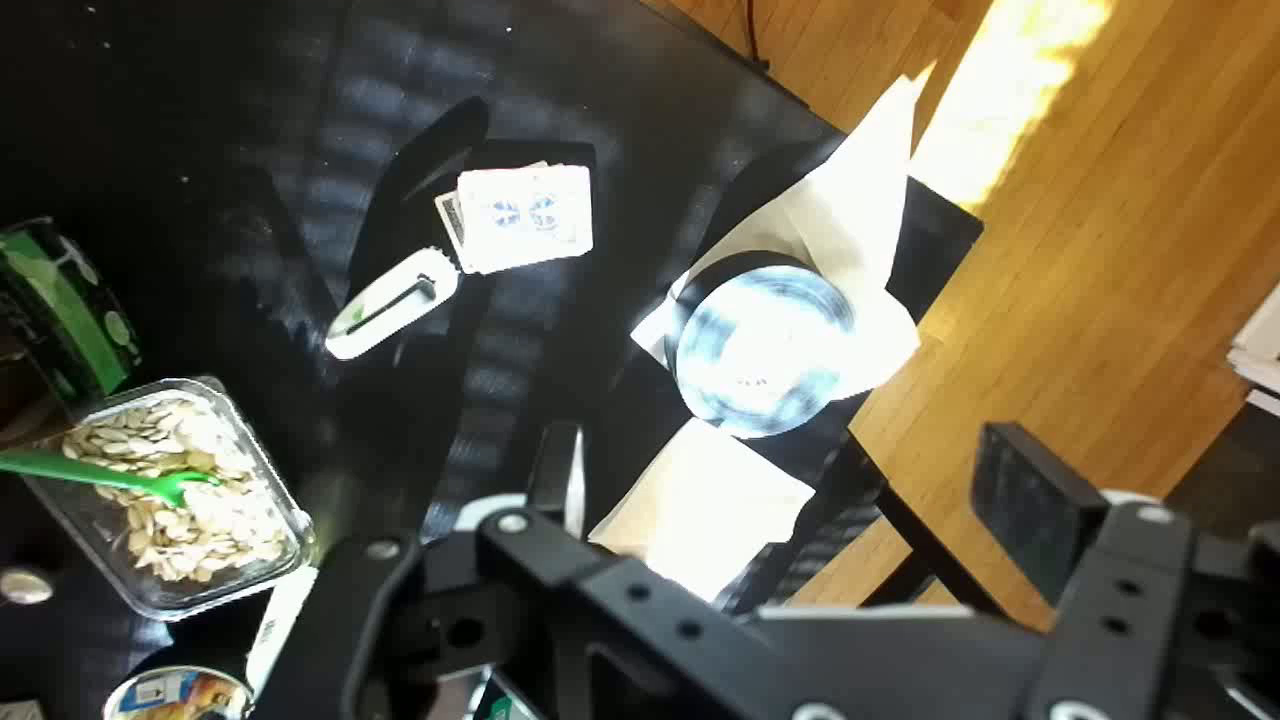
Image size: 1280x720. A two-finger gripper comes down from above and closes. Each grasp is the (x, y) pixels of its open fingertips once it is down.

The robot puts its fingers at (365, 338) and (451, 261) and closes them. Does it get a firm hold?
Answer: No

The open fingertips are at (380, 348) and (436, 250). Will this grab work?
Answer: No

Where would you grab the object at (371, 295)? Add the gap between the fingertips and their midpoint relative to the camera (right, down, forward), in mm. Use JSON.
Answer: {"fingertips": [[372, 272], [409, 339]], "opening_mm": 56, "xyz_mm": [-186, -43, 537]}

